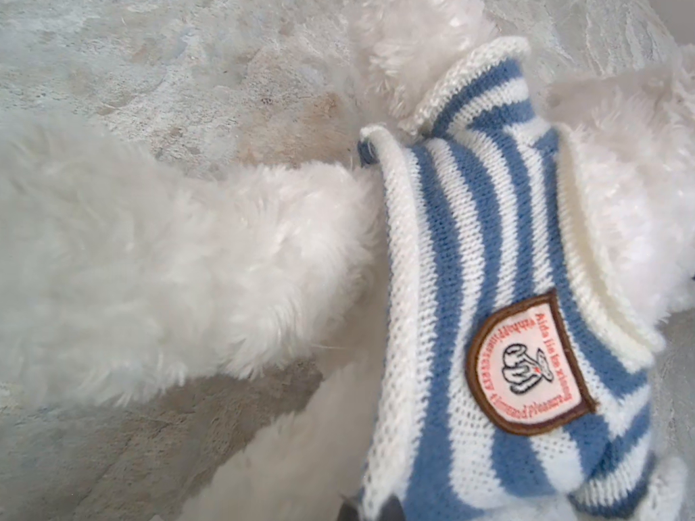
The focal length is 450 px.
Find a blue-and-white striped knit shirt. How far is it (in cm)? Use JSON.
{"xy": [492, 244], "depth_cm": 12.2}
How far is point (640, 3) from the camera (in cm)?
60.3
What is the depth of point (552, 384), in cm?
11.7
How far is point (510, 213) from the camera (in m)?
0.128
